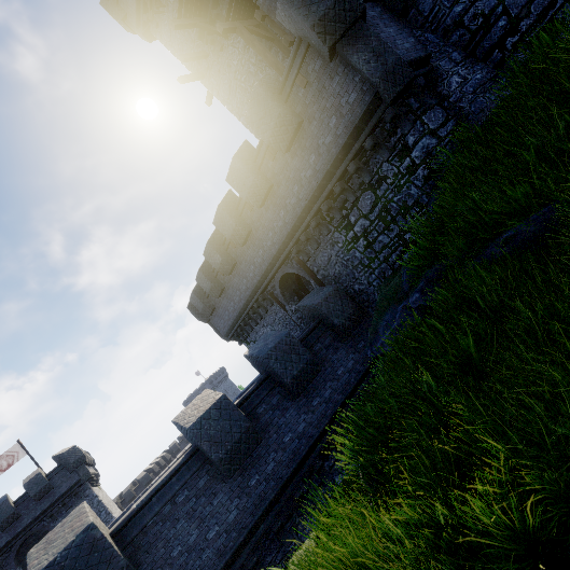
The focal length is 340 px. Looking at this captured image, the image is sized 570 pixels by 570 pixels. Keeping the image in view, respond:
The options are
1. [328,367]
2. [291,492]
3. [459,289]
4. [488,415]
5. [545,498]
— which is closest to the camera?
[545,498]

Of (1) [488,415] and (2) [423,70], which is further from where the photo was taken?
(2) [423,70]

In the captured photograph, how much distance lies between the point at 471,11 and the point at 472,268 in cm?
810

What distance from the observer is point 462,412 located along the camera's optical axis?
4.49 meters

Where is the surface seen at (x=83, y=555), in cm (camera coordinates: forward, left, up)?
(803, 433, -583)

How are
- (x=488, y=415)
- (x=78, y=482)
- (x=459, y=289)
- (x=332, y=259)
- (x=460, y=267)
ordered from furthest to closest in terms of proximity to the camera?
(x=78, y=482) > (x=332, y=259) > (x=460, y=267) > (x=459, y=289) > (x=488, y=415)

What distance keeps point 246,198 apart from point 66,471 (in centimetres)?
3201

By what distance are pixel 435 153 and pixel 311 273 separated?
7426 millimetres

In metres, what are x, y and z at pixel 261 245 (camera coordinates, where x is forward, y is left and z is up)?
(15.85, 1.04, 1.86)

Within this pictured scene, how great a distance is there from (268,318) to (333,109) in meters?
12.8

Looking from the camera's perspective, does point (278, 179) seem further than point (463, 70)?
Yes

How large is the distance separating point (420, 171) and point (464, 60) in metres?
3.43

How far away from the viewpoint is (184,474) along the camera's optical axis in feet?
31.8

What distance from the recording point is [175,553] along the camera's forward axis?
29.4 ft

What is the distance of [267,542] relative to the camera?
10101mm

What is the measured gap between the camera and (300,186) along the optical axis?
12.3m

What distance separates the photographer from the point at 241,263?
17864 mm

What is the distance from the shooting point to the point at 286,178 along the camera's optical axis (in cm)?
1250

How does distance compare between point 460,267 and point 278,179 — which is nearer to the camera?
point 460,267

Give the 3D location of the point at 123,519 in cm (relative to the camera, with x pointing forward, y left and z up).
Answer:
(894, 390, -570)

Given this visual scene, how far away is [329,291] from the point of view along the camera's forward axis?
13.5m

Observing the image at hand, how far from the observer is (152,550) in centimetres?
885

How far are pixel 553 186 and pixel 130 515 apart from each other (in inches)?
442
